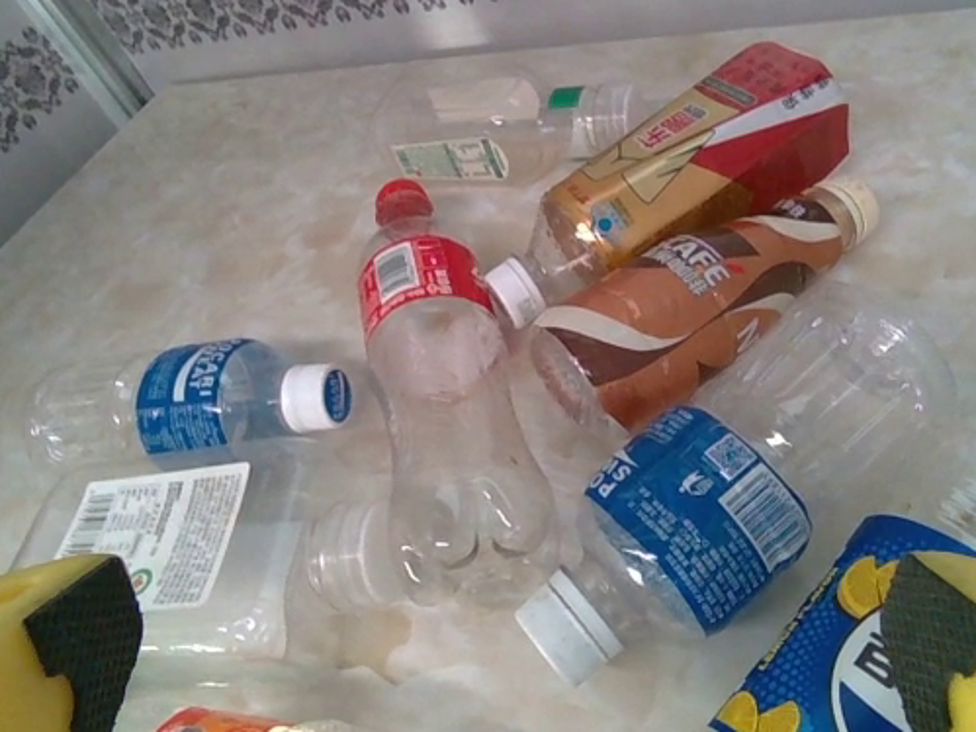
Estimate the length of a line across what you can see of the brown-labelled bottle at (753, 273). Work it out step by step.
Real size ~ 16.6 cm
Endpoints: (552, 394), (874, 201)
Apparent size = sqrt((874 - 552)**2 + (394 - 201)**2) = 375 px
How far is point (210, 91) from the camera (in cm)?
73.6
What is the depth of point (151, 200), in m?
0.621
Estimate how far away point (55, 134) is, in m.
0.754
